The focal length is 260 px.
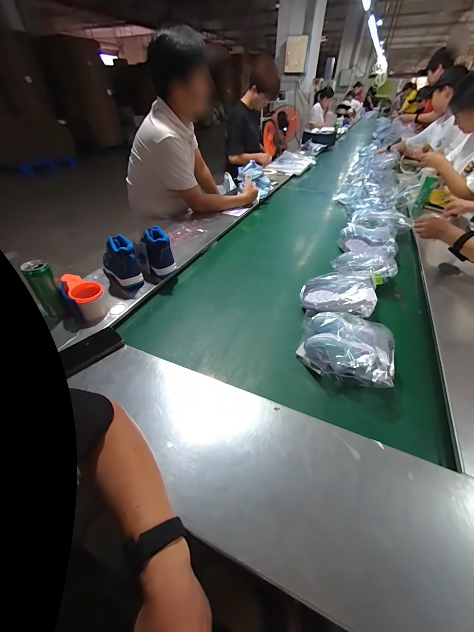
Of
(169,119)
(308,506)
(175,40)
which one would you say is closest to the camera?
(308,506)

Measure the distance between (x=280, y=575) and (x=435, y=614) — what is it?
0.575 feet

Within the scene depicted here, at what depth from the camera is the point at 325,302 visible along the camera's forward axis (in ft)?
2.353

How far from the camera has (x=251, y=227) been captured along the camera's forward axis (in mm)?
1327

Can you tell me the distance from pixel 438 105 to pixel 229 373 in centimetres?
255.2

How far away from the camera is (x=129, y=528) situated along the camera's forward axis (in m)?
0.318

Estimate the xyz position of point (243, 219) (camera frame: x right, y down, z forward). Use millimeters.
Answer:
(33, -505, 1337)

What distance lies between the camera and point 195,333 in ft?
2.291

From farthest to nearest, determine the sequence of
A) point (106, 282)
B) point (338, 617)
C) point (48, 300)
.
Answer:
point (106, 282) → point (48, 300) → point (338, 617)

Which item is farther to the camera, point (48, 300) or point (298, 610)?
point (48, 300)

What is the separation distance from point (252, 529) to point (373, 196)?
60.73 inches

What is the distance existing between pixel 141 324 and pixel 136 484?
0.440 meters

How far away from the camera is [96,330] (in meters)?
0.660

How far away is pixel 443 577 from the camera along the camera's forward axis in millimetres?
321

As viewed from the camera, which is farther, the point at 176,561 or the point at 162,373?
the point at 162,373

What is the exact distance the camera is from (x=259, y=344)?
0.676 meters

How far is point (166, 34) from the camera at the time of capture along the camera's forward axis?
962 millimetres

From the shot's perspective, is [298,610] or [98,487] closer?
[98,487]

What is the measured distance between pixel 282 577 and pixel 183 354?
434 millimetres

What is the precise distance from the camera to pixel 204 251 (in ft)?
3.406

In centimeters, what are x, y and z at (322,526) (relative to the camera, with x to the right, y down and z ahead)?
(12.1, 29.9, 36.3)

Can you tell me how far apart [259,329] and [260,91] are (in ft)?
6.374

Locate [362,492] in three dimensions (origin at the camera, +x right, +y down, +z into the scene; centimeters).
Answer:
(19.4, 27.3, 39.5)
